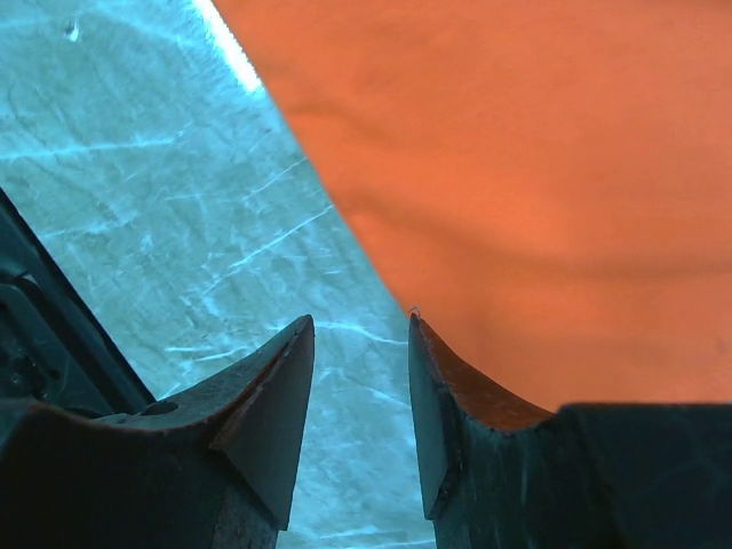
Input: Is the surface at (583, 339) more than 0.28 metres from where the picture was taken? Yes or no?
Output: No.
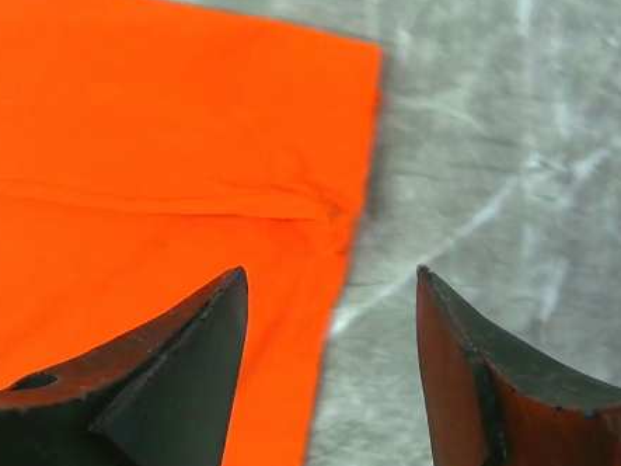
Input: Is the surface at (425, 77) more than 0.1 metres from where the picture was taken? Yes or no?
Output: Yes.
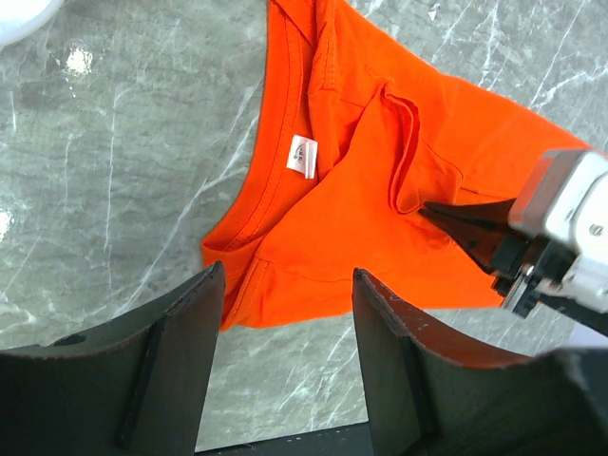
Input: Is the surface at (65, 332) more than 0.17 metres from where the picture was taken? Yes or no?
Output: Yes.
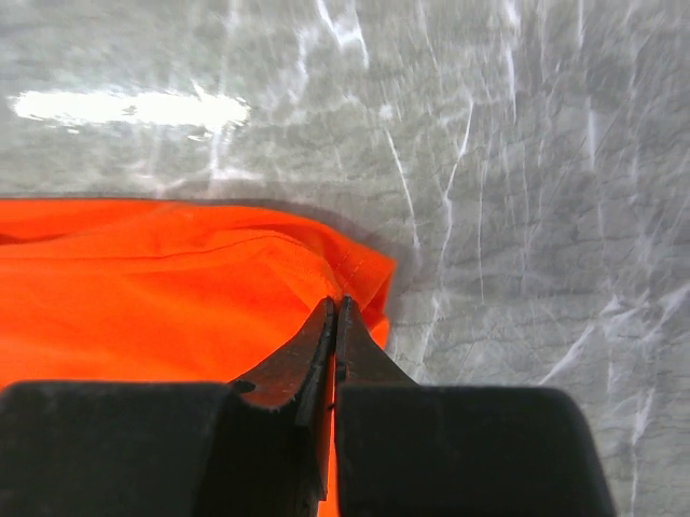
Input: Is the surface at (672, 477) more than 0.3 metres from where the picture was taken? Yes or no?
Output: No.
